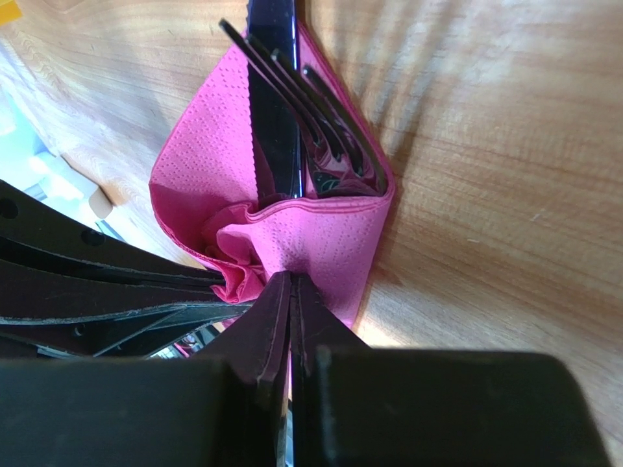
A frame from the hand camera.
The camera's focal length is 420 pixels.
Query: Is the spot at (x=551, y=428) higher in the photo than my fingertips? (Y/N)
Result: N
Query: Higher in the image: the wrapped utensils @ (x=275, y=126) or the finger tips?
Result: the wrapped utensils @ (x=275, y=126)
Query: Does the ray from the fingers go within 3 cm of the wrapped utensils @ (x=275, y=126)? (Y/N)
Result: N
